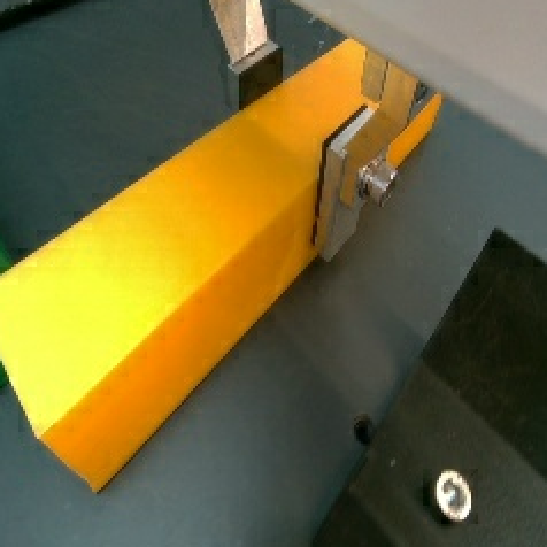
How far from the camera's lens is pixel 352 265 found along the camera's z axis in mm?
149

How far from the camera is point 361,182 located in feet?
0.354

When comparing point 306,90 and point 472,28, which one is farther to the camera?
point 306,90

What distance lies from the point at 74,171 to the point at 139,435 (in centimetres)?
10.7

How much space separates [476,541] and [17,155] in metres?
0.212

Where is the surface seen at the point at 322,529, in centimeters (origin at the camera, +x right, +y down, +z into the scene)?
(1.2, 4.6, 8.6)

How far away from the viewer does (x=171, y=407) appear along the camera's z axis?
4.40 inches

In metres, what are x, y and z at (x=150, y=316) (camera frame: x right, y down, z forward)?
(-0.030, 0.008, 0.087)

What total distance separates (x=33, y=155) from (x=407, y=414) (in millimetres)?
182

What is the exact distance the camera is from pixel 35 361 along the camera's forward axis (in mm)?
79

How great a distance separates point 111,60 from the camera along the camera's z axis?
210mm

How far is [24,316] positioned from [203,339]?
0.148ft

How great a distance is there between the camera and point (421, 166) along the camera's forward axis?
18.2 cm

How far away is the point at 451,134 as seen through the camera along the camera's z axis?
0.647ft

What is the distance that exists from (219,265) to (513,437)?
97 millimetres

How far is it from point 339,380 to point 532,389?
0.188ft

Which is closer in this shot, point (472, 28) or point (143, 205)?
point (472, 28)

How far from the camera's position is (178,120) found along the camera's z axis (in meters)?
0.187

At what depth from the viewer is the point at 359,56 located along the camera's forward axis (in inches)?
6.17

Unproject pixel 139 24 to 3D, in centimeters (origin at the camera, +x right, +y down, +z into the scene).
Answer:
(-8.9, -12.3, 23.3)

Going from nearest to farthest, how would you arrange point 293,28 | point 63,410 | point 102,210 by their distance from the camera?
point 63,410, point 102,210, point 293,28

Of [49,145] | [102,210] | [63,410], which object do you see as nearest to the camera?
[63,410]

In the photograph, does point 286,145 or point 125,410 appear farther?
point 286,145
